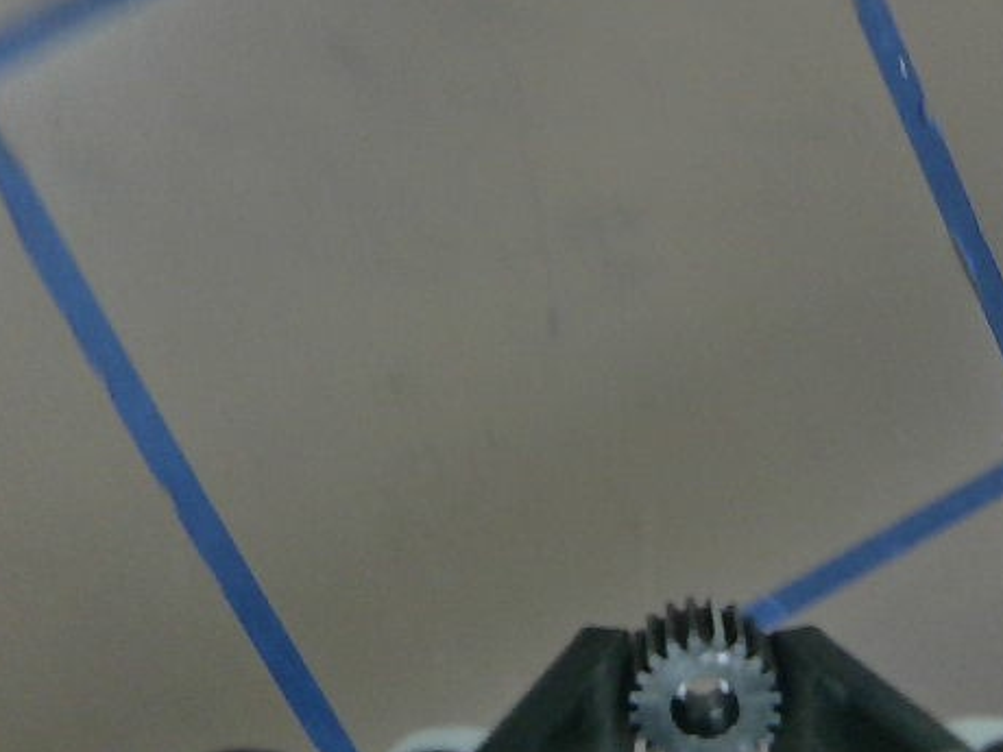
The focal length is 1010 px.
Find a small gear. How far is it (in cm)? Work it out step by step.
Pixel: (707, 698)
Endpoints: (637, 685), (775, 685)
Apparent span = 775 - 637 = 138 px
True span ≈ 1.9 cm
Depth = focal length * true span / apparent span = 1010 * 1.9 / 138 = 13.9 cm
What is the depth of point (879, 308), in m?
0.31
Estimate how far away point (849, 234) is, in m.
0.30
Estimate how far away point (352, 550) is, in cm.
29.6
